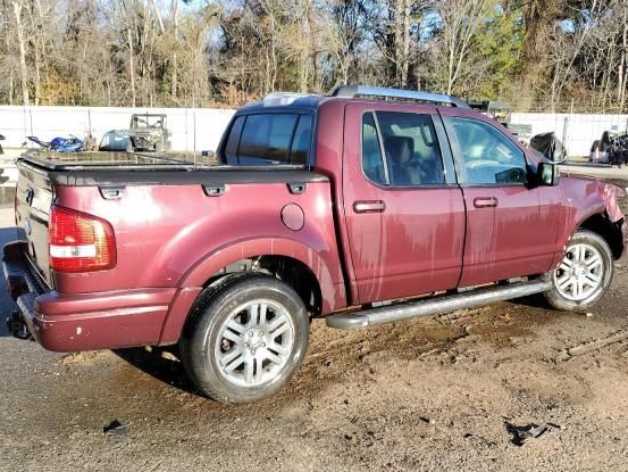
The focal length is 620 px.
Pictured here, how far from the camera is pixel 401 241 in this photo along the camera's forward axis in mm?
4238

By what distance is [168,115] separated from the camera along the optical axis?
1231 inches

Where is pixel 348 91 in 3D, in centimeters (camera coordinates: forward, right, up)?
(437, 24, 102)

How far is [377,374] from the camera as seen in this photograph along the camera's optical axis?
4.29 m

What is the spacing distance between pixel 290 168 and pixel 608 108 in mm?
40593

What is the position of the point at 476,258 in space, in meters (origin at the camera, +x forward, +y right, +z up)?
(4.70, 1.23, -0.17)

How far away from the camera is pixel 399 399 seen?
3905 mm

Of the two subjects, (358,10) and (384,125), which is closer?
(384,125)

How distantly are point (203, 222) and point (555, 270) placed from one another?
3372 millimetres

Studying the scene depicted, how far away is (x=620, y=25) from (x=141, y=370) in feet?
140

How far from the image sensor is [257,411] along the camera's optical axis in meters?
3.75

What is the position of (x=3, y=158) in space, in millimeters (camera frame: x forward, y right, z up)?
(23089, -11656, 2903)

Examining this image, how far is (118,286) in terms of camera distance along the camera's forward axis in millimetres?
3351

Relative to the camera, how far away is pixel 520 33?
41147 millimetres

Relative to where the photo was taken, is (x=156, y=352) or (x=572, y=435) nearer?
(x=572, y=435)

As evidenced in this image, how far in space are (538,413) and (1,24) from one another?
40123 mm

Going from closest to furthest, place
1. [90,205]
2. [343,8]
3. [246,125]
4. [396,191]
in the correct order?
1. [90,205]
2. [396,191]
3. [246,125]
4. [343,8]

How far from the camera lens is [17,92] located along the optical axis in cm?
3748

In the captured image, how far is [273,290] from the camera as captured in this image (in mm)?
3753

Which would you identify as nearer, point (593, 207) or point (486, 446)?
point (486, 446)

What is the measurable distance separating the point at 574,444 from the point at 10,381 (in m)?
3.52

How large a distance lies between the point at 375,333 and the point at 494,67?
119 feet

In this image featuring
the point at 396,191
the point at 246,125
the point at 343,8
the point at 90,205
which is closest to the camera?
the point at 90,205
